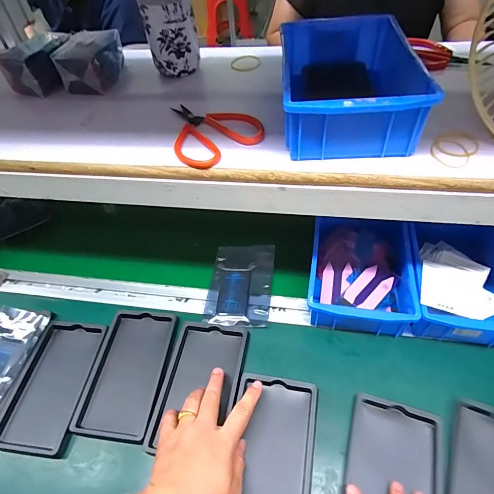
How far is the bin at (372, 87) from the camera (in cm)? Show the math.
Edges: (283, 92), (443, 92)
Physical size parallel to the image plane: about 17.2 cm
Apparent size = 443 - 283 = 160 px
Focal length: about 350 px
Distance = focal length * physical size / apparent size = 350 * 17.2 / 160 = 37.6 cm
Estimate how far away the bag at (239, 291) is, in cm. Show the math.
Edges: (239, 246), (239, 326)
Physical size parallel to the image plane: about 12.4 cm
Apparent size = 326 - 246 = 80 px
Distance = focal length * physical size / apparent size = 350 * 12.4 / 80 = 54.2 cm
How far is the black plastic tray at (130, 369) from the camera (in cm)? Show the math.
Edges: (143, 311), (105, 438)
Physical size parallel to the image plane: about 17.3 cm
Apparent size = sqrt((143 - 105)^2 + (438 - 311)^2) = 133 px
Distance = focal length * physical size / apparent size = 350 * 17.3 / 133 = 45.5 cm
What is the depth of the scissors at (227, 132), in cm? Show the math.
Edges: (170, 108), (261, 122)
Physical size parallel to the image plane: about 10.4 cm
Apparent size = sqrt((261 - 170)^2 + (122 - 108)^2) = 92 px
Distance = focal length * physical size / apparent size = 350 * 10.4 / 92 = 39.6 cm
